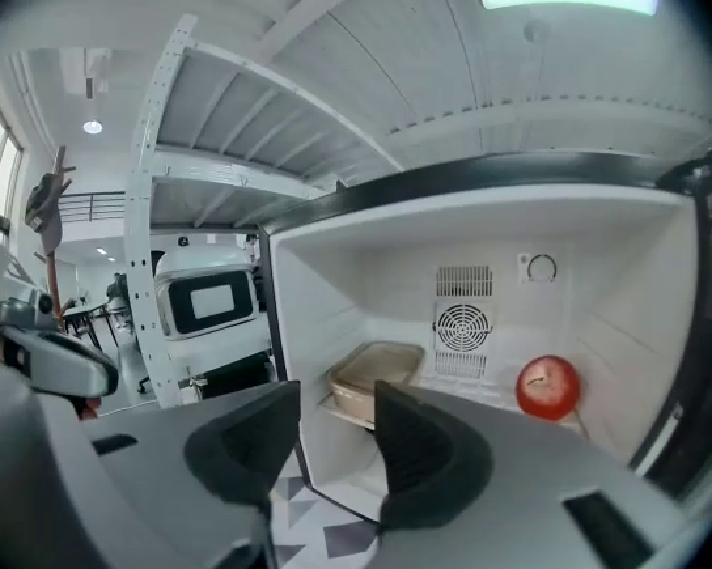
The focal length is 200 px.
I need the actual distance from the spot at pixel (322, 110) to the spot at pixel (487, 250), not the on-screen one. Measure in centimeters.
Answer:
84.1 centimeters.
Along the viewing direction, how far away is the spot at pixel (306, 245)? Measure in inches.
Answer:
8.7 inches.
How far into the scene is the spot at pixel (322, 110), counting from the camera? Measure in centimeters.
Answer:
65.9 centimeters.
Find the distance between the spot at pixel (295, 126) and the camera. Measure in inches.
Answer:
29.5 inches.
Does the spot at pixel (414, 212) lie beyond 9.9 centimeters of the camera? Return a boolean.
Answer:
True
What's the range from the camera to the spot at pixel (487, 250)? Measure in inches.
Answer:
10.8 inches.
